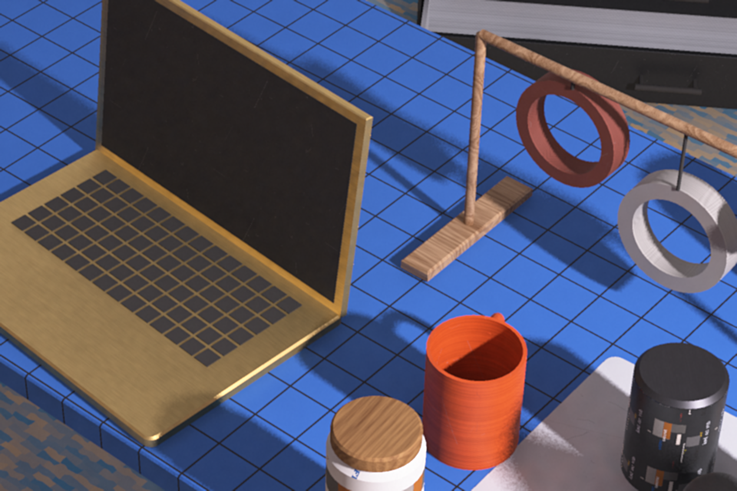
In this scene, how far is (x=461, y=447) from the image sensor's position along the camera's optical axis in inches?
65.34

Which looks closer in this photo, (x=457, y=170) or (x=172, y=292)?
(x=172, y=292)

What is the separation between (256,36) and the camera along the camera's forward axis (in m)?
2.135

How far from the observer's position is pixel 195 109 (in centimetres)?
183.5

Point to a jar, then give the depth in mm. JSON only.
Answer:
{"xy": [375, 447], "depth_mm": 1510}

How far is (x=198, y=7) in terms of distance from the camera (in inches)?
85.58

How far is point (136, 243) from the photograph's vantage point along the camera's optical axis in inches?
73.27

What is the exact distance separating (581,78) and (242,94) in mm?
291

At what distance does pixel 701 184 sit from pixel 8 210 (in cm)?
62.8

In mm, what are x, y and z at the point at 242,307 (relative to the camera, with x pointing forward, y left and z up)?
(1799, 109, -53)

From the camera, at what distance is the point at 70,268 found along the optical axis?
1835 millimetres

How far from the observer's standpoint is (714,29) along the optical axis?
3.582 m

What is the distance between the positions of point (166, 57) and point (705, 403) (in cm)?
58.0

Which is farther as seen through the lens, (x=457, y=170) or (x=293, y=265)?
(x=457, y=170)

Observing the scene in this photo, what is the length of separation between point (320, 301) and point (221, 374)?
12.2 cm

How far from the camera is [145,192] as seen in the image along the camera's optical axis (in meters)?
1.918

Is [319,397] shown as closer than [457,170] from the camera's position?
Yes

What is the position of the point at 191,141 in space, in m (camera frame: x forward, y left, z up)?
(1.856, 0.158, 0.093)
